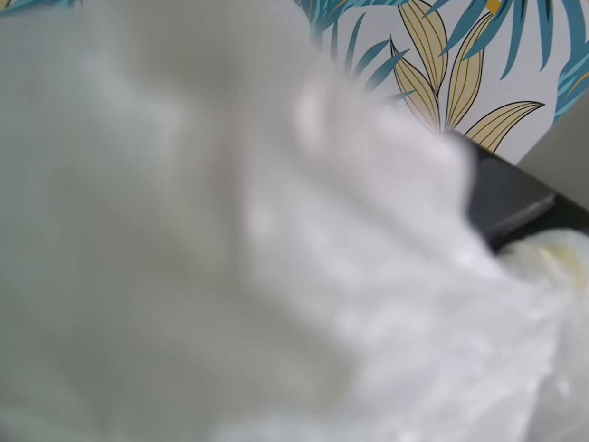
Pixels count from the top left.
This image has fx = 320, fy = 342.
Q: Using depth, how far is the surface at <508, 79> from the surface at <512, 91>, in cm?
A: Estimated: 2.1 cm.
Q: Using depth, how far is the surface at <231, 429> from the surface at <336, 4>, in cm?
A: Estimated: 80.0 cm.
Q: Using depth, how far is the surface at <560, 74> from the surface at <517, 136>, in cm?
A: Estimated: 10.2 cm.
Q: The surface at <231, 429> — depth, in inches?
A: That's 2.8 in.
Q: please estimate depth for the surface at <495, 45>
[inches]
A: 23.9 in or so.
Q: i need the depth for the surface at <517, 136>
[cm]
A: Roughly 63.0 cm.
